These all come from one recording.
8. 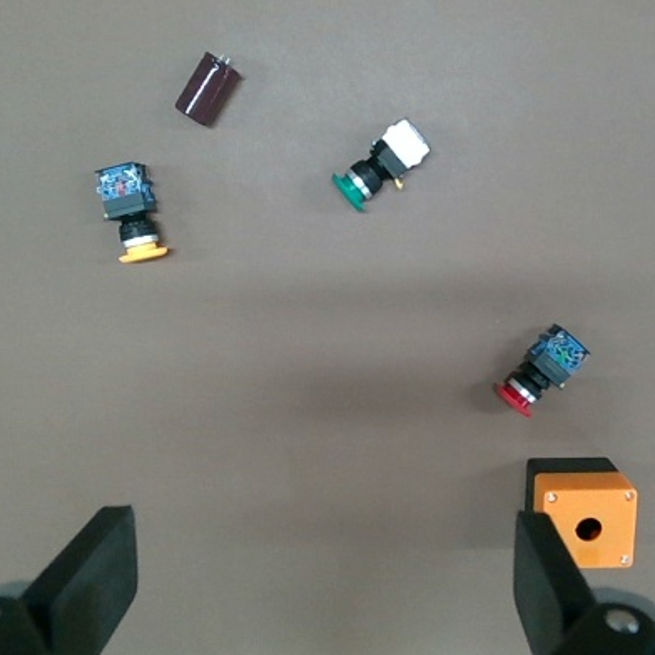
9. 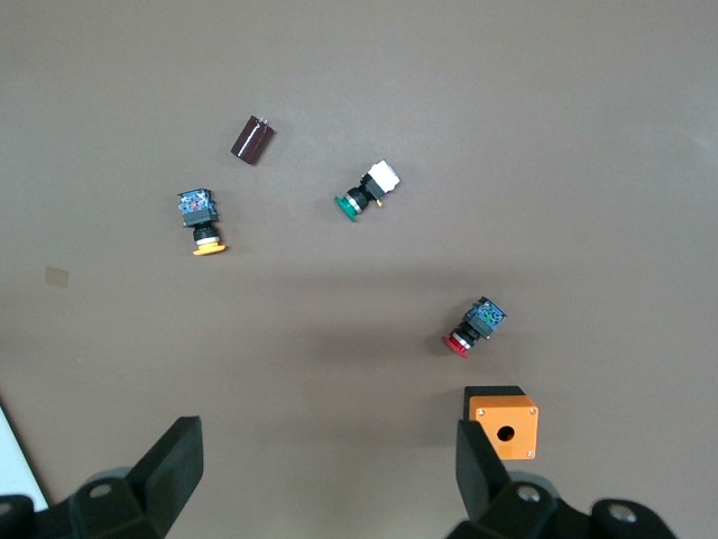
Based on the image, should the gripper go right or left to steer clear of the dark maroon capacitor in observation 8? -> right
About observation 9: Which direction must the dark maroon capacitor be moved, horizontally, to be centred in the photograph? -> right
